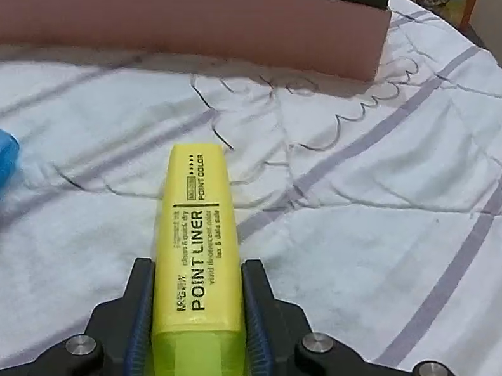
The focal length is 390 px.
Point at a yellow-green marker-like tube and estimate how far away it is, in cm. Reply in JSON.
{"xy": [197, 338], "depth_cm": 9.2}
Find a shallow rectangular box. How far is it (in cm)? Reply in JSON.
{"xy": [268, 15], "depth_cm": 19.3}
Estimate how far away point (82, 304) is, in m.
0.117
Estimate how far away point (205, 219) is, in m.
0.121
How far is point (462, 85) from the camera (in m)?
0.201
